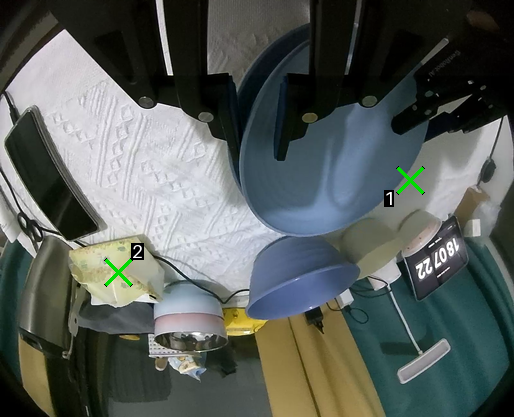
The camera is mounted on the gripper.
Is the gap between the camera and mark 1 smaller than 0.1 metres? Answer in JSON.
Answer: {"estimate": false}
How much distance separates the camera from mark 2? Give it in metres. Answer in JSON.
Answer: {"estimate_m": 0.168}
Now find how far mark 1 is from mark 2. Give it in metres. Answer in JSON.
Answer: {"estimate_m": 0.432}
